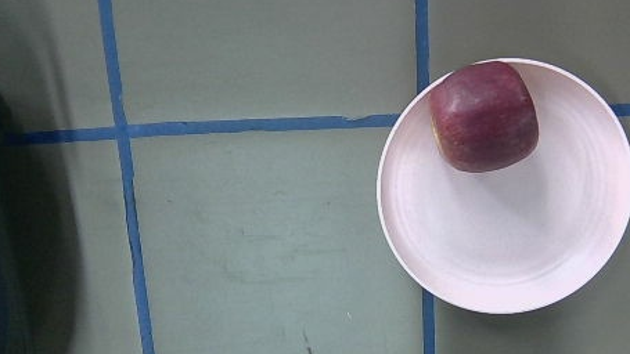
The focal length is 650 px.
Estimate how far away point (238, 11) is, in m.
0.49
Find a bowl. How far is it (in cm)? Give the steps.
Location: (504, 241)
Edges: (384, 229), (629, 145)
Span in the image = √((629 - 384)² + (229 - 145)²) = 259 px
Physical span ≈ 19.7 cm
Depth = focal length · physical span / span in the image = 650 · 19.7 / 259 = 49.4 cm
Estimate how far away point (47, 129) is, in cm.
51.2
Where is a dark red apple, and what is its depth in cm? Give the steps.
Location: (486, 130)
Edges: (466, 66), (500, 167)
Span in the image = √((500 - 466)² + (167 - 66)²) = 107 px
Physical span ≈ 7.3 cm
Depth = focal length · physical span / span in the image = 650 · 7.3 / 107 = 44.3 cm
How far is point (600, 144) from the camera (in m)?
0.50
